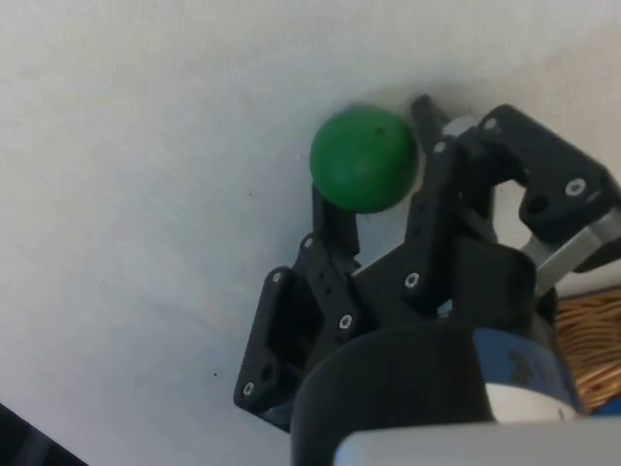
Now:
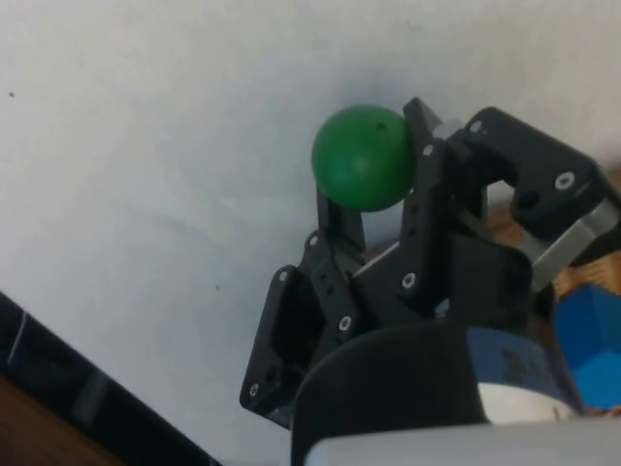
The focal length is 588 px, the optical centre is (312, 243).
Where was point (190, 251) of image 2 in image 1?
[187, 337]
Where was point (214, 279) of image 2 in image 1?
[213, 365]
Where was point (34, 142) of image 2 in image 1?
[9, 219]
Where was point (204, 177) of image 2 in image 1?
[211, 262]
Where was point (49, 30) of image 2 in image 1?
[37, 100]
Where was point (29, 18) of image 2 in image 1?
[12, 85]
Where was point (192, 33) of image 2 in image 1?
[214, 111]
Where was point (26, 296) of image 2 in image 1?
out of view
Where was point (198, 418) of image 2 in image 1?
out of view
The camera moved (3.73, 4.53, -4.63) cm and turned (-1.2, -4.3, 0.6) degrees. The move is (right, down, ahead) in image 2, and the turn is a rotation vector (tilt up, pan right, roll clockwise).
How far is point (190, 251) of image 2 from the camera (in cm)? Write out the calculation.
Match in image 1: (187, 337)
Lens distortion: small
With the camera's turn undone = (187, 337) rotated by (1.2, 4.3, -0.6) degrees = (234, 324)
Disparity in y = 324 - 251 = 73 px
Pixels from centre = 324 - 243 = 81 px
Depth = (focal length × move down - pixels from centre × move ahead) / disparity = (588 × 4.53 - 81 × (-4.63)) / 73 = (2663.64 - (-375.03)) / 73 = 3038.67 / 73 = 41.6 cm
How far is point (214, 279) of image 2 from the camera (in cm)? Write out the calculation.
Match in image 1: (213, 365)
Lens distortion: small
With the camera's turn undone = (213, 365) rotated by (1.2, 4.3, -0.6) degrees = (259, 352)
Disparity in y = 352 - 279 = 73 px
Pixels from centre = 352 - 243 = 109 px
Depth = (focal length × move down - pixels from centre × move ahead) / disparity = (588 × 4.53 - 109 × (-4.63)) / 73 = (2663.64 - (-504.67)) / 73 = 3168.31 / 73 = 43.4 cm
